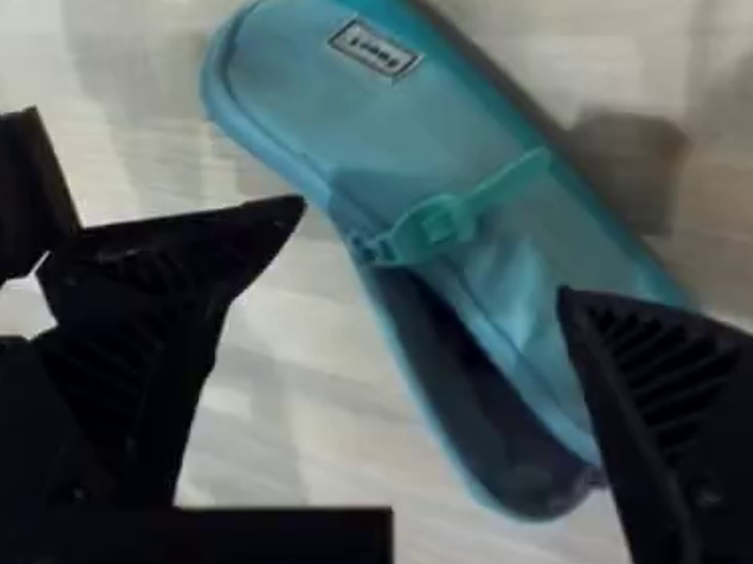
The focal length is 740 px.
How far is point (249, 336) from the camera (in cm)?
43.3
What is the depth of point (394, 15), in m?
0.296
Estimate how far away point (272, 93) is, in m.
0.268
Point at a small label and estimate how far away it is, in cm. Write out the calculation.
Position in the image: (356, 41)
Endpoints: (339, 30), (410, 72)
Size in the image = √((410 − 339)² + (72 − 30)²) = 82 px
Real size ≈ 3.3 cm
Depth = focal length × real size ÷ size in the image = 740 × 3.3 ÷ 82 = 29.8 cm
